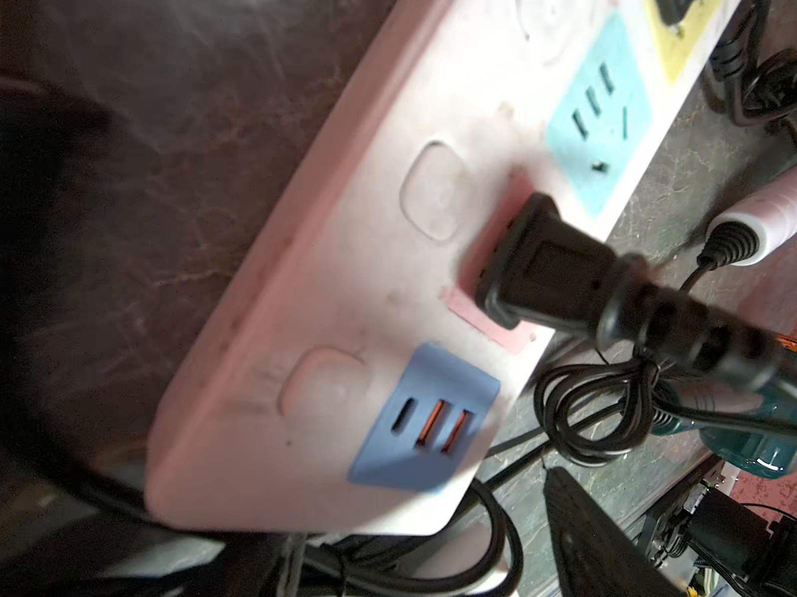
Input: Does the pink socket at <491, 319> appear on the left or right relative to the tool tip?
Output: Right.
Input: Up or down in the image to point at the pink socket at <491, 319>?
Output: Up.
Input: I want to know how far the pink socket at <491, 319> is from the camera. (Unit: m) Roughly is fine.
Output: 0.08m.
